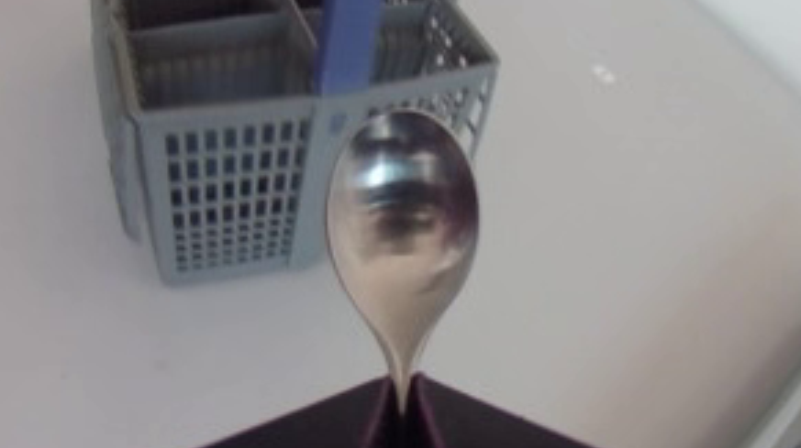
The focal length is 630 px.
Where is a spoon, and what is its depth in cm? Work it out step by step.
Location: (400, 204)
Edge pixels: (334, 261), (472, 261)
Apparent size = 472 − 334 = 138 px
True size ≈ 2.3 cm
Depth = focal length × true size / apparent size = 630 × 2.3 / 138 = 10.5 cm
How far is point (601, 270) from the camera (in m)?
0.361
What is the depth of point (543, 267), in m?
0.351
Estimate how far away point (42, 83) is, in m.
0.342
